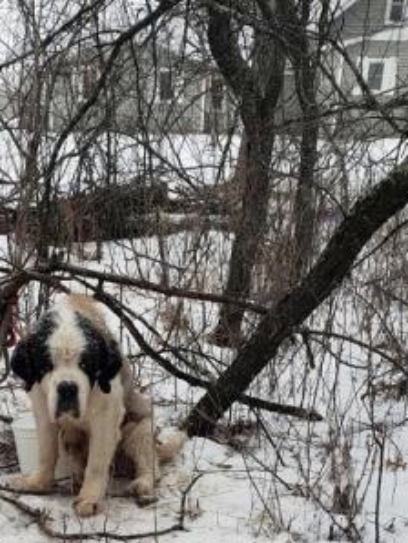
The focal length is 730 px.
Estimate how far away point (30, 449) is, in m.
3.438
